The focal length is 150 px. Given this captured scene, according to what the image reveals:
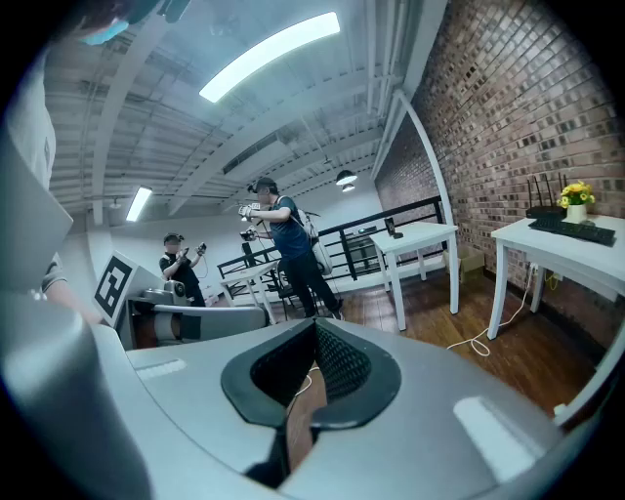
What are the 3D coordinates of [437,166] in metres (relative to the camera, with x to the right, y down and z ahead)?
(1.566, -1.000, 1.374)

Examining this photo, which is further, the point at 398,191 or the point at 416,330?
the point at 398,191

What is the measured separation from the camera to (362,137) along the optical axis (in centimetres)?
323.5

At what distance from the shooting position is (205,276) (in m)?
3.59

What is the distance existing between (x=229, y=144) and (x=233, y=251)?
320.7cm

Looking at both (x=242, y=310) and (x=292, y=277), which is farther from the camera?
(x=292, y=277)

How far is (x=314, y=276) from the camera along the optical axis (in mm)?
1418

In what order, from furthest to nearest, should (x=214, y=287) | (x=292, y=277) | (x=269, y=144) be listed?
(x=214, y=287), (x=269, y=144), (x=292, y=277)

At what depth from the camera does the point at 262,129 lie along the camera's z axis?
1.97 metres

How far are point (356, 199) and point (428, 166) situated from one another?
9.519 ft

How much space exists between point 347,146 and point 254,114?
245.4cm

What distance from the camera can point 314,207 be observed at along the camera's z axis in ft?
15.68

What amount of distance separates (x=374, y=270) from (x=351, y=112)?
9.710 ft

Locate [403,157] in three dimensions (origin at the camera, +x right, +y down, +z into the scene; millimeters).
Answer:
(1920, -1871, 2536)

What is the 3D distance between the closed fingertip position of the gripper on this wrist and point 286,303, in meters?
2.40

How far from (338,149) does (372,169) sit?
1880 mm

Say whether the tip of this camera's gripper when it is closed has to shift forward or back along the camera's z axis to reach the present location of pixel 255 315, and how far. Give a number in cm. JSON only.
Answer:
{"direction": "forward", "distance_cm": 2.0}

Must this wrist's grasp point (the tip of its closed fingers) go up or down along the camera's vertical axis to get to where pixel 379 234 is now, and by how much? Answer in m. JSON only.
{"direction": "up", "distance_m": 0.179}

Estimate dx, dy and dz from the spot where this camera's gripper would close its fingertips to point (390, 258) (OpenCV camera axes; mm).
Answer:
(560, 32, 871)

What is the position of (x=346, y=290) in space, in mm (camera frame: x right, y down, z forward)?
(511, 673, 2163)

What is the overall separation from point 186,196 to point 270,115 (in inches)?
109.30

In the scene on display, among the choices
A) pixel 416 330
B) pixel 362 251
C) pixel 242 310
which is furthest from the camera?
pixel 362 251

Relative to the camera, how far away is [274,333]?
0.278ft

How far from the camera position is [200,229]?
152.45 inches

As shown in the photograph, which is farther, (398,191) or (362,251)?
(398,191)

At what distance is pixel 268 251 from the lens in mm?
2477

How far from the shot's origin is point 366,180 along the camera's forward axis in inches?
182.74
